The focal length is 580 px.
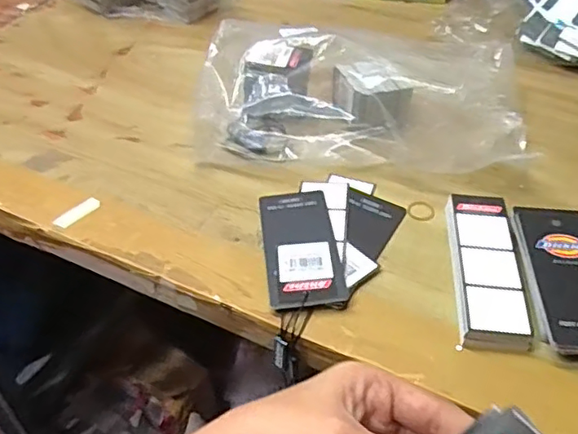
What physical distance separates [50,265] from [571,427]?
2.410 feet

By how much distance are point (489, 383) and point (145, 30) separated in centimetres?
49.6

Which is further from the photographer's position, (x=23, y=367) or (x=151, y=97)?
(x=23, y=367)

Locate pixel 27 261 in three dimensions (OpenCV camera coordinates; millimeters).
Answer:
(-365, 62, 811)

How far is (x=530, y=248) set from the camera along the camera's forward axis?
1.251 feet

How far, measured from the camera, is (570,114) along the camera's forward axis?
1.731 feet

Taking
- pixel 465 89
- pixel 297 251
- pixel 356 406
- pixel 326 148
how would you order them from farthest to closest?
pixel 465 89 → pixel 326 148 → pixel 297 251 → pixel 356 406

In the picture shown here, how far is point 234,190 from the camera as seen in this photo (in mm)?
442

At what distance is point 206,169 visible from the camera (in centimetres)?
45.6

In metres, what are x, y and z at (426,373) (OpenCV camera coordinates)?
(0.080, 0.091, 0.338)

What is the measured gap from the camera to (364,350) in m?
0.347

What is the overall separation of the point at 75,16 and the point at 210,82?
0.271 m

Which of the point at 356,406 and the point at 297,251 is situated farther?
the point at 297,251

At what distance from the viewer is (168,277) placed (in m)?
0.383

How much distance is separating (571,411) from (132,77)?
457 mm

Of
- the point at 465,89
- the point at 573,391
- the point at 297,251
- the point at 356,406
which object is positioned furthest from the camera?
the point at 465,89

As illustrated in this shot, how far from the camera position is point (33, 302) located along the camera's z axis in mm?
858

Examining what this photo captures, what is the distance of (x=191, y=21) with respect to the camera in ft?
2.093

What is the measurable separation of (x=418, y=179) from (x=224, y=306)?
7.51 inches

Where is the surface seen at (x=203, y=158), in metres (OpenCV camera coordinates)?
(-0.068, -0.046, 0.461)

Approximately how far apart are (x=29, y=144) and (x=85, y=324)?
1.760 feet

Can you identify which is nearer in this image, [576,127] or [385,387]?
[385,387]

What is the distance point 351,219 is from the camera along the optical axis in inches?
16.49
